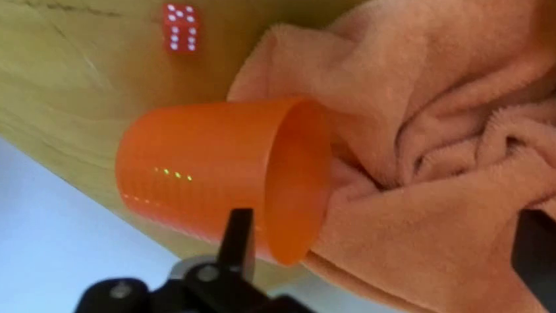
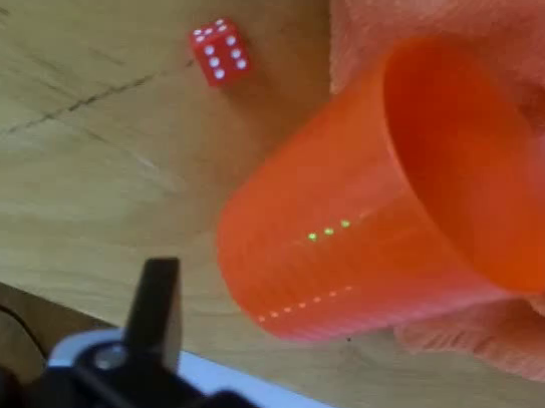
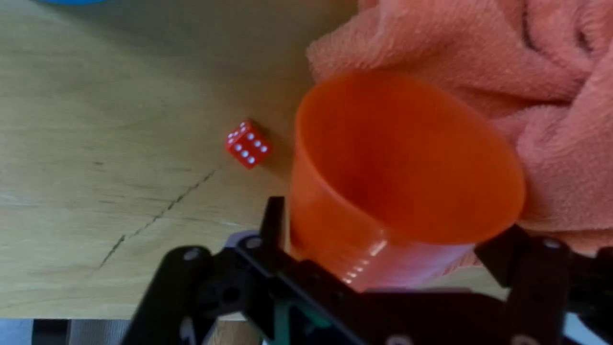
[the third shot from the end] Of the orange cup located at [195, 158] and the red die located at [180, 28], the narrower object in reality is the red die.
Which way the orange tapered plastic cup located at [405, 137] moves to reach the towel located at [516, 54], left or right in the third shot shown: right.
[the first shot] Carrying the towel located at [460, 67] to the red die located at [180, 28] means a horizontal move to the left in the frame.
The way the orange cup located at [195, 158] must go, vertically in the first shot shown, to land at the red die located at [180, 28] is up.
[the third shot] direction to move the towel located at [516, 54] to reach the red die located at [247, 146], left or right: left
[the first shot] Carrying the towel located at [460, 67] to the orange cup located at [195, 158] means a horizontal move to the left in the frame.
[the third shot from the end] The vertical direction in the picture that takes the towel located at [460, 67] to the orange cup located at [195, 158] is down.
